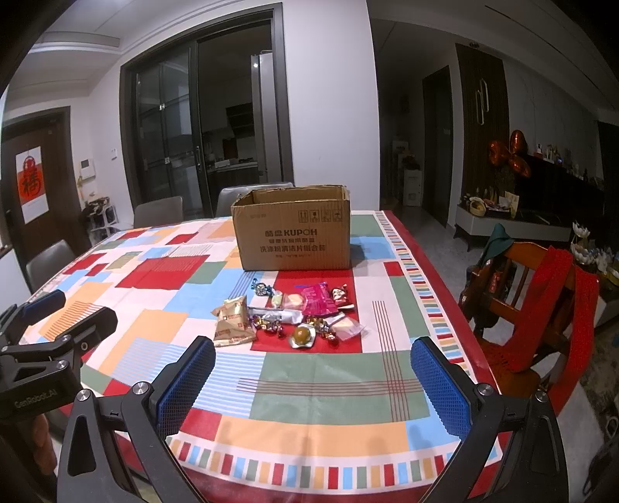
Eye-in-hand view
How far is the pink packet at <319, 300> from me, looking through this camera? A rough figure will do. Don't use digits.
thirty-seven centimetres

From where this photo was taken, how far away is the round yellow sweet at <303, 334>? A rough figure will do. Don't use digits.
thirty-two centimetres

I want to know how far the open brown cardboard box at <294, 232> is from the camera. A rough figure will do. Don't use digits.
forty-six centimetres

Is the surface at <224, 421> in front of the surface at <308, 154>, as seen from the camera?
yes

